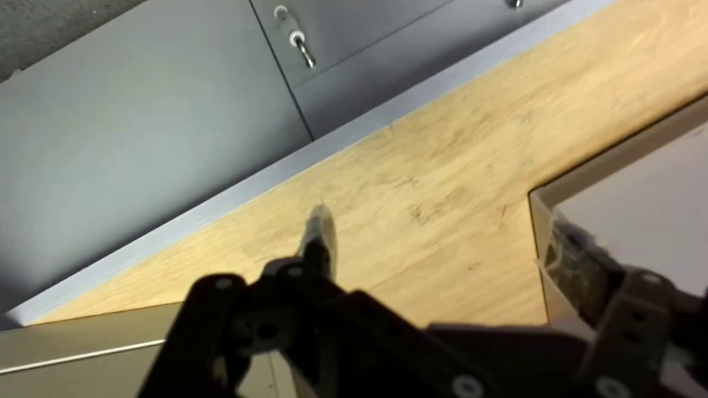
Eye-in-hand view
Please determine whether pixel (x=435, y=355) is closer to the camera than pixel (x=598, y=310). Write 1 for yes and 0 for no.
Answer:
1
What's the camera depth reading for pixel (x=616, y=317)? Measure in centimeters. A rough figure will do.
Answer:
It's 9cm away.
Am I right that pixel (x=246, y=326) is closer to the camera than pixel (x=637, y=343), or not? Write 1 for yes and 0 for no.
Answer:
0
